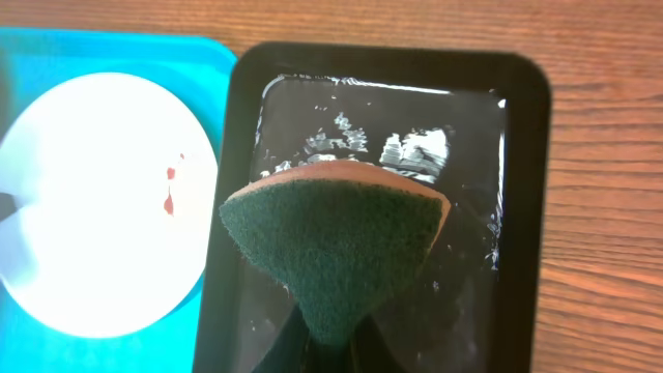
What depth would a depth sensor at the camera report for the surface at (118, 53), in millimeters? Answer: 264 mm
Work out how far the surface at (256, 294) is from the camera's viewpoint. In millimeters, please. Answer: 239 mm
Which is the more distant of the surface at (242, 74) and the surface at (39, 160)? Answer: the surface at (39, 160)
